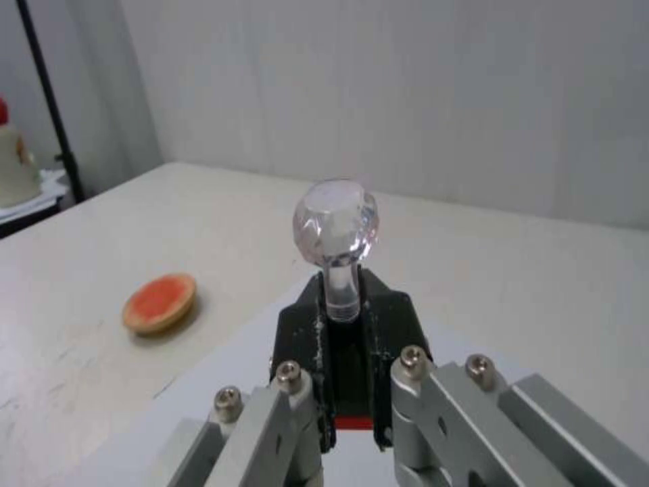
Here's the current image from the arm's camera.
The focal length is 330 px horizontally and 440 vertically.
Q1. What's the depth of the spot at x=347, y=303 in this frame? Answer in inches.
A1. 4.1 inches, roughly.

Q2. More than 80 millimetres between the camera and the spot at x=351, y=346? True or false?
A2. true

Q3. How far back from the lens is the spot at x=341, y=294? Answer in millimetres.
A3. That's 104 millimetres.

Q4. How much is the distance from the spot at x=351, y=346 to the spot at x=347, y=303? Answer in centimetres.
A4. roughly 1.2 centimetres

